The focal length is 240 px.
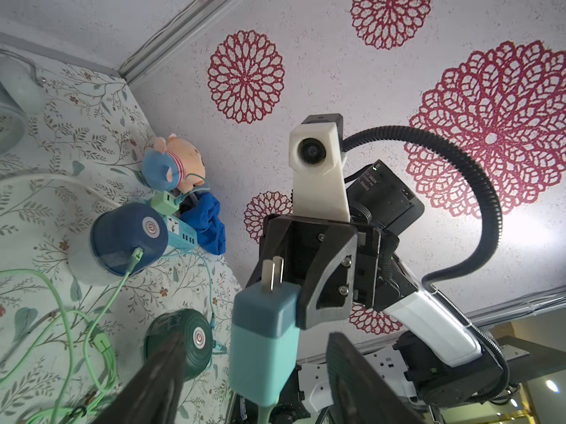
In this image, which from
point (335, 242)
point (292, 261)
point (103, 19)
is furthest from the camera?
point (103, 19)

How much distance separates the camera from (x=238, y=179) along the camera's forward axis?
0.692 m

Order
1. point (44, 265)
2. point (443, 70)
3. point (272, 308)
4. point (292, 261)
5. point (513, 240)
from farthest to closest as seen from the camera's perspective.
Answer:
point (513, 240), point (443, 70), point (44, 265), point (292, 261), point (272, 308)

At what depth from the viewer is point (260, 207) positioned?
2.343 ft

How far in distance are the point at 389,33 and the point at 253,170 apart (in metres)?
0.451

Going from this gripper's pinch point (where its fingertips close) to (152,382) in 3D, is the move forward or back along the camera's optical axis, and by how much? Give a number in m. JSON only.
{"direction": "back", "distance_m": 0.032}

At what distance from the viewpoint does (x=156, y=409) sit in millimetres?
62

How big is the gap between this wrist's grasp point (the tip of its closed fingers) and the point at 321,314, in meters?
0.060

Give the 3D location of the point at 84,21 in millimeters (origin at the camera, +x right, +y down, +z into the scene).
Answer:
(-375, -339, 412)

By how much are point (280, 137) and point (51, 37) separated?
1.648ft

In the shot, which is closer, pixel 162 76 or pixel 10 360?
pixel 10 360

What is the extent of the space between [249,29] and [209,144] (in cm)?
28.9

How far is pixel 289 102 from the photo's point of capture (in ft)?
2.072

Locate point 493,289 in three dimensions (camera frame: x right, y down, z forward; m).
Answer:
(0.601, 0.209, 0.743)

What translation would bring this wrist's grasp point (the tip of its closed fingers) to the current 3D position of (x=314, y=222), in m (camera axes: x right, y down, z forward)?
(0.033, -0.042, 0.099)

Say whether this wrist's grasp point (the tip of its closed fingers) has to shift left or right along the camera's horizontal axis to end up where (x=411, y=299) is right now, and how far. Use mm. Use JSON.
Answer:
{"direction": "right", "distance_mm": 166}

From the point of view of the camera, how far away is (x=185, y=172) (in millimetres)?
518

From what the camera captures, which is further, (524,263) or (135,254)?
(524,263)

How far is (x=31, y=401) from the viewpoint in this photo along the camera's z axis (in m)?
0.214

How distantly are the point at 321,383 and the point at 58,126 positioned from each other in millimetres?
633

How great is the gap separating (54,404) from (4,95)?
29.3 centimetres

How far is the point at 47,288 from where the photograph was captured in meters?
0.258

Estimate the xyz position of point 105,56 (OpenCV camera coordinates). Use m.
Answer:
(-0.410, -0.338, 0.509)

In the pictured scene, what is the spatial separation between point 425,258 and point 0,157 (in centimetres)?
91.3

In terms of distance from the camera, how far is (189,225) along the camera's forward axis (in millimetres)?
532

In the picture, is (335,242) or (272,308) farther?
(335,242)

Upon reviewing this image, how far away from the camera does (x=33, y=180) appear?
0.287 metres
